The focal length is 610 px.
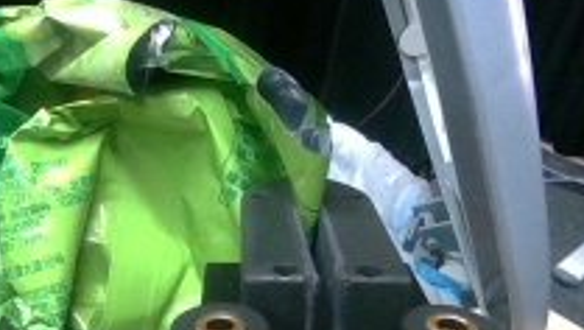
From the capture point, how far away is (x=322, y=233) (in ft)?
0.317

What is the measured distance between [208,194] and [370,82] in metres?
1.712

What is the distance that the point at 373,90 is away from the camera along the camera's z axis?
1787 mm

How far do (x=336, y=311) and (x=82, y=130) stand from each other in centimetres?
5.5

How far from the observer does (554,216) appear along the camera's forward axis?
198.4 centimetres

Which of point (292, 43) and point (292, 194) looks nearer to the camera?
point (292, 194)

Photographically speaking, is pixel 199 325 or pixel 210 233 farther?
pixel 210 233

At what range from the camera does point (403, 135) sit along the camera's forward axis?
6.299 feet

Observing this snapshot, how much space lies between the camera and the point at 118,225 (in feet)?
0.339

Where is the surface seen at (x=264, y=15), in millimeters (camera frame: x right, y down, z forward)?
(-92, -465, 1933)

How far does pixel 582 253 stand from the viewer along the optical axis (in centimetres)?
176.8

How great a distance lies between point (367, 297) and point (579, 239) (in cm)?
202.1

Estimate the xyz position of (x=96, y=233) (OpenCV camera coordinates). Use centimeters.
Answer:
(-3.3, 1.2, 10.1)

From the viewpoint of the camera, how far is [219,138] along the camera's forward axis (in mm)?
107

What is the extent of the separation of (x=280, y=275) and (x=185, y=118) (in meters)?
0.039

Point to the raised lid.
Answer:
(473,76)

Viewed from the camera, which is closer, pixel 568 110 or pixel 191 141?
pixel 191 141

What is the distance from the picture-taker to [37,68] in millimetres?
111
